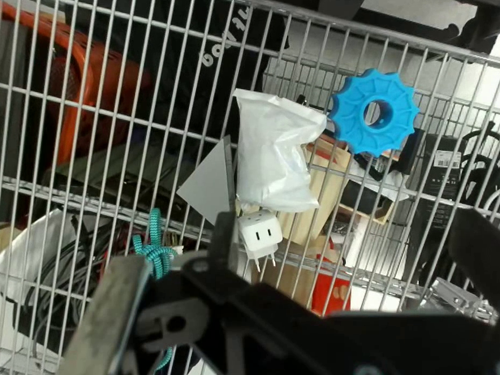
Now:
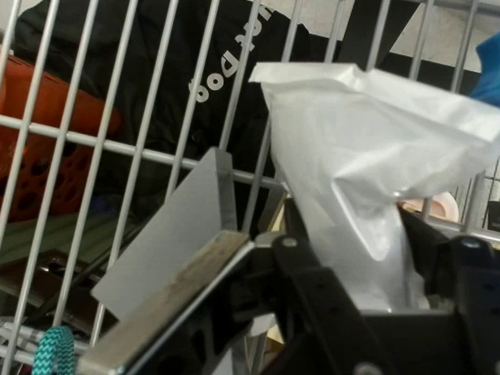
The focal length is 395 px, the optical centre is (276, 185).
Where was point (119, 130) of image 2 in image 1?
[149, 85]
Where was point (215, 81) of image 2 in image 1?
[217, 50]
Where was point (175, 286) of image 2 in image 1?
on the gripper
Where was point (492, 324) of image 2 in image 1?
on the gripper
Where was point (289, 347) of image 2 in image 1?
on the gripper
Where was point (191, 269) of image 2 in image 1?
on the gripper
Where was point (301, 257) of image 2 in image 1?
on the gripper
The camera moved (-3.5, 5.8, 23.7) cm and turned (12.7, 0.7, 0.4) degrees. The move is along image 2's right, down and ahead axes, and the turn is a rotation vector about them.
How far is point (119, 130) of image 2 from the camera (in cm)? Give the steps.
Same point in image 1: (149, 85)
Lens distortion: small
Without the rotation = (149, 85) rotated by (-12.7, -0.7, -0.4) degrees = (147, 175)
Parallax in y = 175 − 130 = 45 px
Pixels from centre = 175 − 185 = -10 px
Depth = (focal length × move down − pixels from centre × move ahead) / parallax = (395 × 5.8 − (-10) × 23.7) / 45 = (2291 − (-237)) / 45 = 2528 / 45 = 56.2 cm
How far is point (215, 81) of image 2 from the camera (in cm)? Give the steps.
Same point in image 1: (217, 50)
Lens distortion: small
Without the rotation = (217, 50) rotated by (-12.7, -0.7, -0.4) degrees = (214, 143)
Parallax in y = 143 − 81 = 62 px
Pixels from centre = 143 − 185 = -42 px
Depth = (focal length × move down − pixels from centre × move ahead) / parallax = (395 × 5.8 − (-42) × 23.7) / 62 = (2291 − (-995.4)) / 62 = 3286.4 / 62 = 53.0 cm
